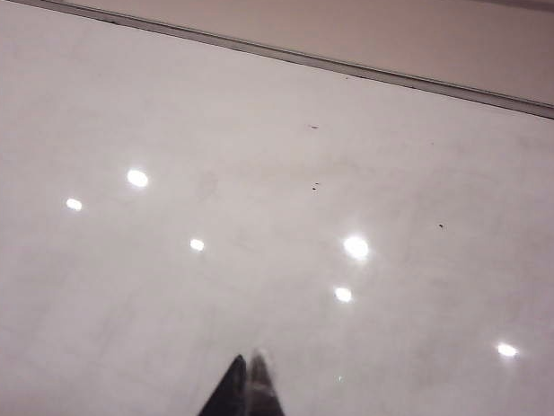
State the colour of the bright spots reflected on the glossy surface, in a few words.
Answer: white
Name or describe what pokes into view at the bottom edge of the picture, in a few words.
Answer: dark pointed gripper tips
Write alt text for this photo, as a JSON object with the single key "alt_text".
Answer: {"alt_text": "A glossy pale surface with several bright light reflections and a few small dark marks, bordered by a narrow strip along the top, with a dark pointed tip at the bottom."}
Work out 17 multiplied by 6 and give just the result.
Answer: 102
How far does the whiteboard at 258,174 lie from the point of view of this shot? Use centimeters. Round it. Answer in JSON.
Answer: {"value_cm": 45}
